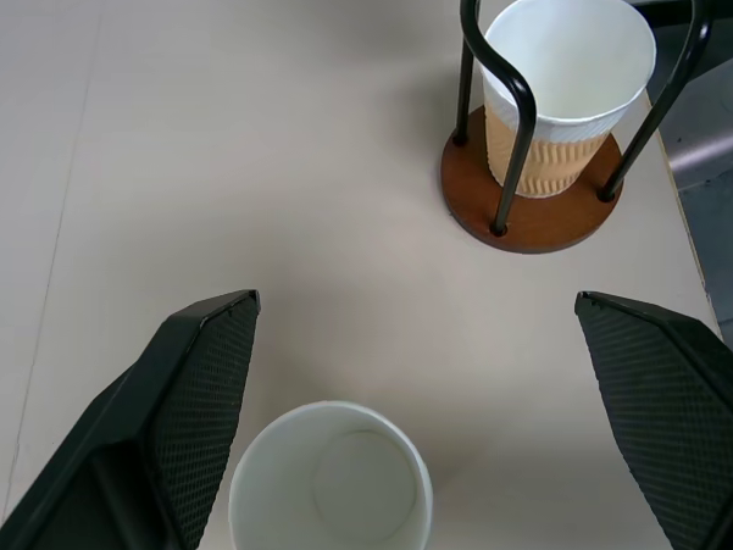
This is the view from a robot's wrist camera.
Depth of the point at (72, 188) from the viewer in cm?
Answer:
Around 33.8 cm.
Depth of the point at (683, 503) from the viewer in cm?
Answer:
Around 7.0 cm.
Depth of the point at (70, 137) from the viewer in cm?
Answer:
Around 35.2 cm.
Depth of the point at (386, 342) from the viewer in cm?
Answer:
Around 27.4 cm.
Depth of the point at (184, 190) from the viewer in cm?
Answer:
Around 32.3 cm.
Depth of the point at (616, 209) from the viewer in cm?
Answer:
Around 27.4 cm.
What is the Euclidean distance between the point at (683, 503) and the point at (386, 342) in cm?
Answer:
Around 20.7 cm.
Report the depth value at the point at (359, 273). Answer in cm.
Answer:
Around 28.8 cm.
